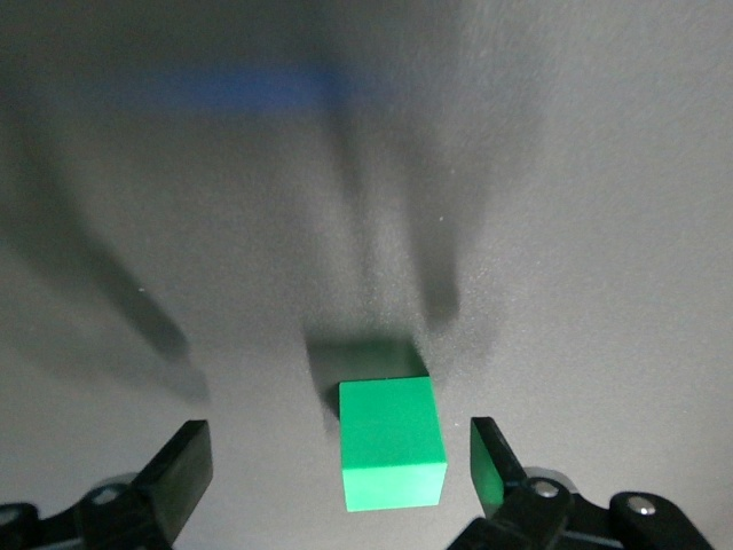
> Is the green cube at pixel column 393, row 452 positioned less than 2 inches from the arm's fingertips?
yes
